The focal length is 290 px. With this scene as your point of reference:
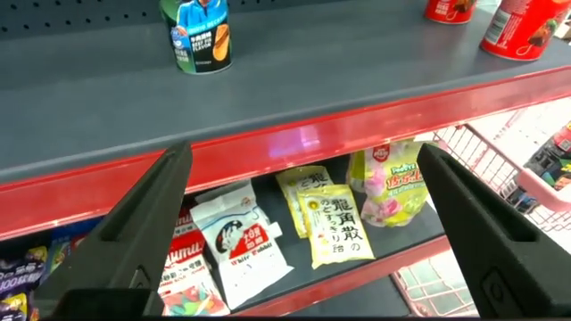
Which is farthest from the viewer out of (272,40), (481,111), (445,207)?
(272,40)

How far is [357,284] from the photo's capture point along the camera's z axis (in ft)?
2.06

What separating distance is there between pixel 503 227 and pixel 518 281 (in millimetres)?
20

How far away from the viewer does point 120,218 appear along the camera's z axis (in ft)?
0.28

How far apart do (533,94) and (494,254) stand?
36.9 centimetres

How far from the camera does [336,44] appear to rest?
0.38 metres

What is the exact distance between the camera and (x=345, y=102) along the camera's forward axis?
0.28 m

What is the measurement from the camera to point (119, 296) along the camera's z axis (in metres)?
0.06

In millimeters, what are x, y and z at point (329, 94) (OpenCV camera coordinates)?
(43, -70, 284)

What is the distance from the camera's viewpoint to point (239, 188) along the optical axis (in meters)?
0.65

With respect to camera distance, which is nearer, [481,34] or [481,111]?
[481,111]

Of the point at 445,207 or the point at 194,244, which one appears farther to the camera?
the point at 194,244

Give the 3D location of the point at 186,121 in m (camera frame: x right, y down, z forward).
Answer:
(-0.087, -0.040, 0.258)

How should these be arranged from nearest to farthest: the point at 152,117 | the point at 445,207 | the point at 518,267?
1. the point at 518,267
2. the point at 445,207
3. the point at 152,117

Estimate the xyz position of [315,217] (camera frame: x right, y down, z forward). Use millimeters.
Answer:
(67, 111, 649)

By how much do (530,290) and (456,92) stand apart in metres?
0.28

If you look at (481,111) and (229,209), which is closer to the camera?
(481,111)

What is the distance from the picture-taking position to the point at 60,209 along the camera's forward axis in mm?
223

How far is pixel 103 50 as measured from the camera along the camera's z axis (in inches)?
14.75

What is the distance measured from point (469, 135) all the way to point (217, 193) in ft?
1.84

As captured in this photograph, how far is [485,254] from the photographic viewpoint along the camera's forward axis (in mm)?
86

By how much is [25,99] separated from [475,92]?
466 mm

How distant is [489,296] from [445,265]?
1.19 metres
